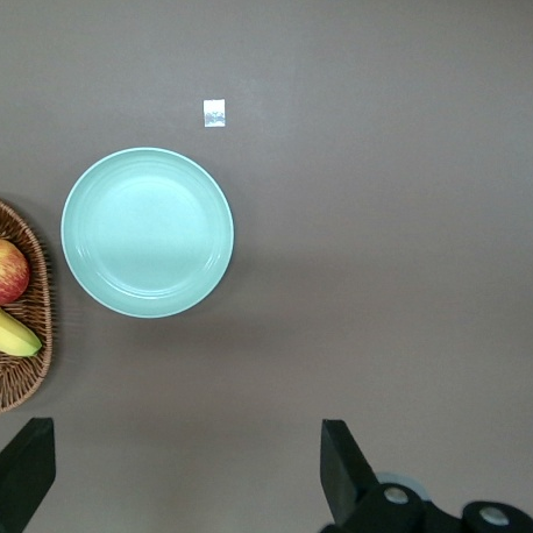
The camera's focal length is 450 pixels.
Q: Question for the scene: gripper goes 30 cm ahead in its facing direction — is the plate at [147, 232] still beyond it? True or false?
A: true
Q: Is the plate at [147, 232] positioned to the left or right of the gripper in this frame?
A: Left, I think.
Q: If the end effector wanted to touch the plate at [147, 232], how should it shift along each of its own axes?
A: Move 7.4 cm left, 6.1 cm up and 37.8 cm forward.
